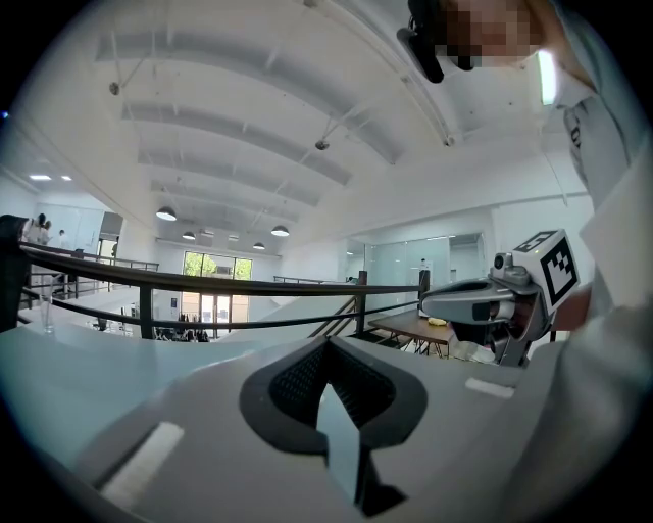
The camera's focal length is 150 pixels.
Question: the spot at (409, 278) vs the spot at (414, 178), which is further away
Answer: The spot at (409, 278)

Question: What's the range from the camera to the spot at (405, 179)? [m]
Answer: About 2.76 metres

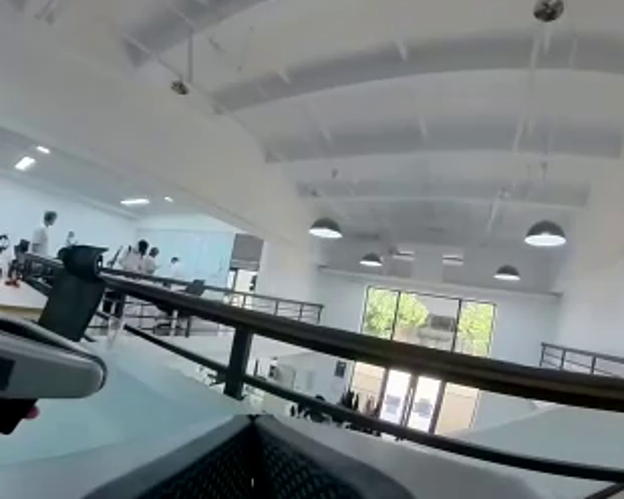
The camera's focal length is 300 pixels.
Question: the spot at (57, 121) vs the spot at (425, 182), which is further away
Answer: The spot at (425, 182)

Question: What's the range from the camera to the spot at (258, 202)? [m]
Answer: About 5.73 metres

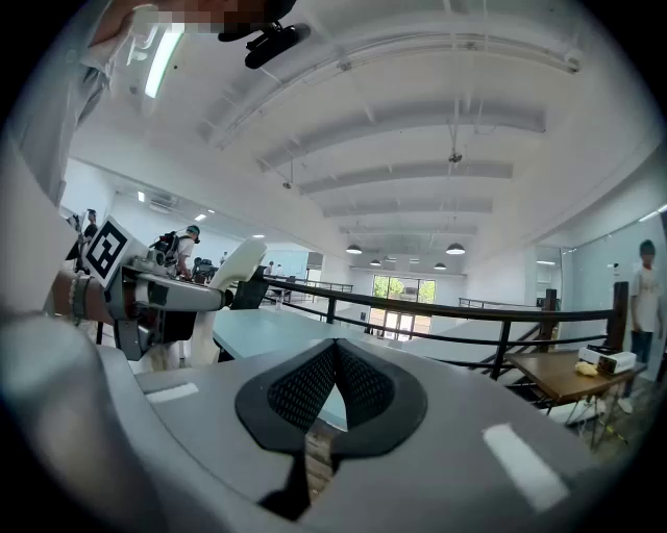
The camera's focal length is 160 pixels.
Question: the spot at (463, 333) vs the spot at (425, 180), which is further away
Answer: The spot at (425, 180)

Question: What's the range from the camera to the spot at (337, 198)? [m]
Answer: About 4.96 metres

